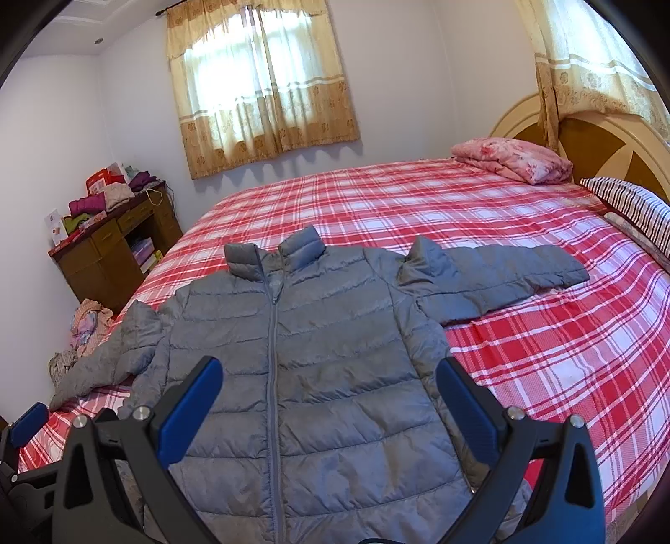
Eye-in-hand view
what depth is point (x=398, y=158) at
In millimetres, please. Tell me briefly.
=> Its depth is about 2023 millimetres.
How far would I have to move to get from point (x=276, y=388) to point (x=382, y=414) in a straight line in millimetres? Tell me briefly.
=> roughly 125 millimetres
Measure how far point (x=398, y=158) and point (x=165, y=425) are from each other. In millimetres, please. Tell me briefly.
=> Straight line: 2381 millimetres.
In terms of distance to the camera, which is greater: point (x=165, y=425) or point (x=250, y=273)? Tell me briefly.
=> Point (x=250, y=273), it's more distant.
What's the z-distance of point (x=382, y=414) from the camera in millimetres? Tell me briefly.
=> Estimated at 225 millimetres.
